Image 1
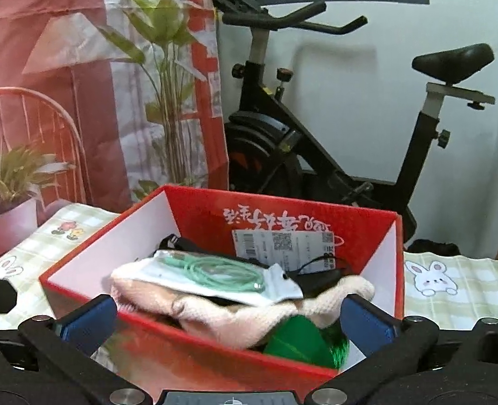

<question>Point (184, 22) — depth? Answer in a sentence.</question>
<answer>It's roughly 88.0 cm from the lens.</answer>
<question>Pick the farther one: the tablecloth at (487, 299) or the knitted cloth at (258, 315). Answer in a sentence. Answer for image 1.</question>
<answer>The tablecloth is deeper.</answer>
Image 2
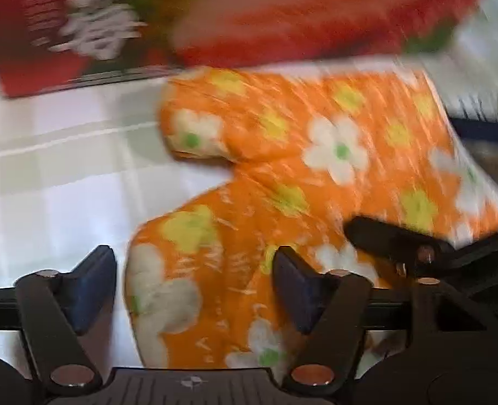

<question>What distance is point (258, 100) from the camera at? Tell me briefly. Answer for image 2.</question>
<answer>19.5 cm or so.</answer>
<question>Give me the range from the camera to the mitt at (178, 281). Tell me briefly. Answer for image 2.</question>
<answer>Roughly 14.5 cm from the viewpoint.</answer>
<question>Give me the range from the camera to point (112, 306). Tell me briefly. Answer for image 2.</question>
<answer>Estimated at 15.7 cm.</answer>
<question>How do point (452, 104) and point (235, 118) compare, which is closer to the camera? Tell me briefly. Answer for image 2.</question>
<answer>Looks like point (235, 118).</answer>
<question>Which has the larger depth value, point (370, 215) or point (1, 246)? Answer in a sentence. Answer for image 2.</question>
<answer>Point (370, 215) is further.</answer>
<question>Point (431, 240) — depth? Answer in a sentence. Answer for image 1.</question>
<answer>I'd estimate 124.4 cm.</answer>
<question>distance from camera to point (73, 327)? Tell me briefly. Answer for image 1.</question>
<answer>9.3 cm.</answer>
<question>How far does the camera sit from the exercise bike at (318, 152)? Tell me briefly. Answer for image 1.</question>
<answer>109.2 cm or so.</answer>
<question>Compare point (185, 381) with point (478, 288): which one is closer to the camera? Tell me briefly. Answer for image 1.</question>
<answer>Point (185, 381), I think.</answer>
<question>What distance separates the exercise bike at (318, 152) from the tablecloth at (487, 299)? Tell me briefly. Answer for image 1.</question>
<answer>About 77.5 cm apart.</answer>
